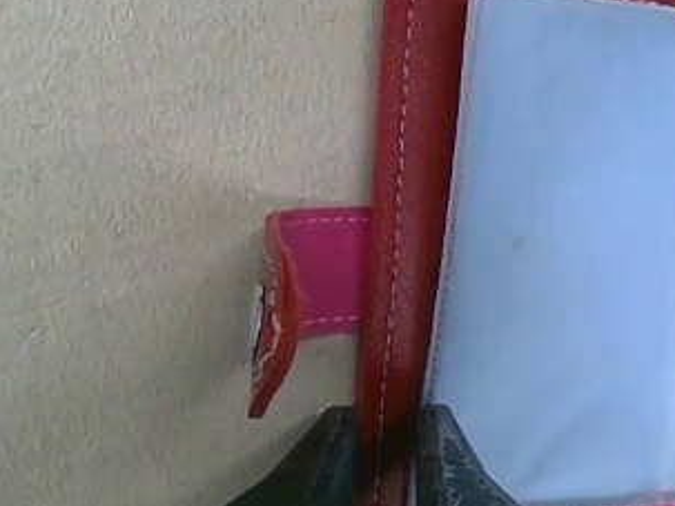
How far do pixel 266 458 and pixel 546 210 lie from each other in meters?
0.064

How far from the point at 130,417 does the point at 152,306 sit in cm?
1.9

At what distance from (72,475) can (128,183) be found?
48 millimetres

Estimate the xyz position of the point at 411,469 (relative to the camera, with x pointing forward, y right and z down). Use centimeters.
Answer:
(15.3, 1.3, 3.9)

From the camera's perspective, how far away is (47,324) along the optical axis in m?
0.138

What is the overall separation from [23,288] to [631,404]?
0.351 feet

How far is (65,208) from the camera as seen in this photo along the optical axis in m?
0.136

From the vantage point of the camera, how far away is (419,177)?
145 millimetres

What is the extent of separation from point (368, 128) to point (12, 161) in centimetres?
5.5

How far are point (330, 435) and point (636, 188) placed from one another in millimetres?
70

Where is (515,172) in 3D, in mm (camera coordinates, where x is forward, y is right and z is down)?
(144, 30, -13)

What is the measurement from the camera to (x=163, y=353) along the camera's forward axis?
0.143 metres

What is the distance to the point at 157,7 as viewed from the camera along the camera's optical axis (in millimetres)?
135

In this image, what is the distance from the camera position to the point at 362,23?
5.62 inches

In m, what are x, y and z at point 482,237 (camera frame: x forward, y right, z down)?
(0.145, 0.025, -0.003)

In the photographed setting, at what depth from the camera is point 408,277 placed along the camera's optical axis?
147mm

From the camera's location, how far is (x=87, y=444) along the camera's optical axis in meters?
0.143

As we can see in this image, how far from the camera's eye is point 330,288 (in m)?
0.146
